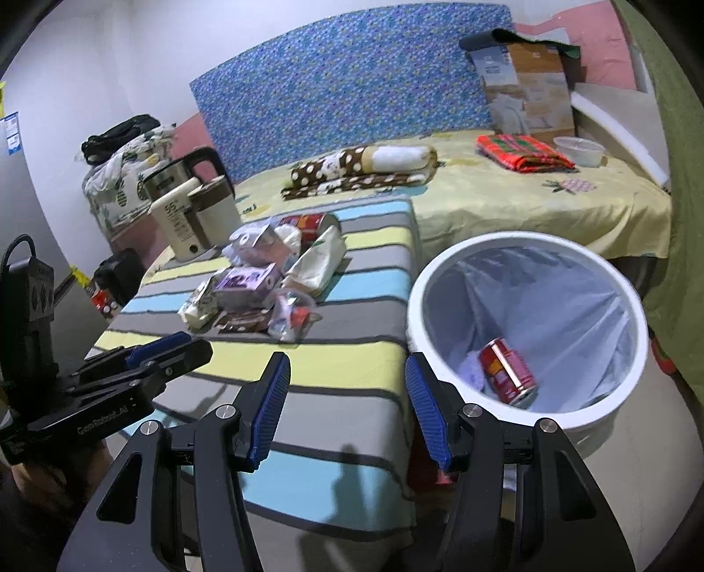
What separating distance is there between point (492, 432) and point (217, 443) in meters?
0.080

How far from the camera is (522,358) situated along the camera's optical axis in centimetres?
29.3

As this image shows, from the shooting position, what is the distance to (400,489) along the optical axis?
0.459 ft

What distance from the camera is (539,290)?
0.901ft

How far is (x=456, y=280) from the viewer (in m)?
0.290

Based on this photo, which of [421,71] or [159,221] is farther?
[421,71]

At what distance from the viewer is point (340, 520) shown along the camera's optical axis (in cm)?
11.6

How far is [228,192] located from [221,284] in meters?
0.265

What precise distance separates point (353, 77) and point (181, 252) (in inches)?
49.36

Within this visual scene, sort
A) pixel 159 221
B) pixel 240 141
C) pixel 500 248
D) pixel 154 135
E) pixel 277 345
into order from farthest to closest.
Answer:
pixel 240 141, pixel 154 135, pixel 159 221, pixel 500 248, pixel 277 345

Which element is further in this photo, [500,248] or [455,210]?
[455,210]

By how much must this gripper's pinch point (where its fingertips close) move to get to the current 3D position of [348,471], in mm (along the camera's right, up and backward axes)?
(1, -75, -13)

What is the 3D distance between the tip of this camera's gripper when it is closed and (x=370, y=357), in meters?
0.086

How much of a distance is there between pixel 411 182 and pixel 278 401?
73.7 cm

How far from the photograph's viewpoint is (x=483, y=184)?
1.984 feet

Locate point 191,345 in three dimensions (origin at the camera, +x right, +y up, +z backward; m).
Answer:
(-0.101, -0.035, -0.157)

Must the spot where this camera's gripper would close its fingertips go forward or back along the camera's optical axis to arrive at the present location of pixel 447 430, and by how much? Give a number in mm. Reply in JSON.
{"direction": "back", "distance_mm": 59}

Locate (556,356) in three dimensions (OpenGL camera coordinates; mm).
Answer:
(255, -77, -245)

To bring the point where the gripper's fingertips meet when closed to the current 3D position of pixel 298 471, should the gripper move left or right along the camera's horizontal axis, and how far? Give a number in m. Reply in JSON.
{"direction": "left", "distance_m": 0.031}

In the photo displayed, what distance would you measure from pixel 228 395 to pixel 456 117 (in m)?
1.556

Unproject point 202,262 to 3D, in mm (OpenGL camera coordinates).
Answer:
(-287, 62, -495)

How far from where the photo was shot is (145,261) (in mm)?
1121

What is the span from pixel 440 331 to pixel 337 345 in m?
0.123

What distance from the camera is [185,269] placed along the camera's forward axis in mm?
494

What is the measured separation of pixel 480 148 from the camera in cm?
81.8

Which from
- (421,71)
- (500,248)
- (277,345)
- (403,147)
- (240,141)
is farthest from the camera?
(240,141)
